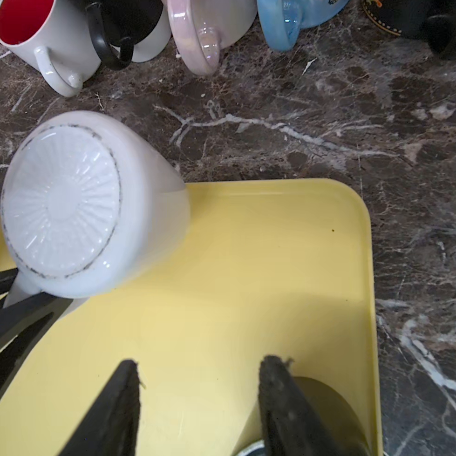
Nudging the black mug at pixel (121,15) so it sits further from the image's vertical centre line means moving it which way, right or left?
Left
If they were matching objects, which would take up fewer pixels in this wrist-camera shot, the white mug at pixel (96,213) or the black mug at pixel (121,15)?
The black mug
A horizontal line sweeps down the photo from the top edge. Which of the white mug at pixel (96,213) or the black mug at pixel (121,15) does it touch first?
The black mug
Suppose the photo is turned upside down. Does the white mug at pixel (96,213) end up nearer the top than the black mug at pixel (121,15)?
Yes
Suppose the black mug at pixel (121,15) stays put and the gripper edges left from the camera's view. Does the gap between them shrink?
Yes
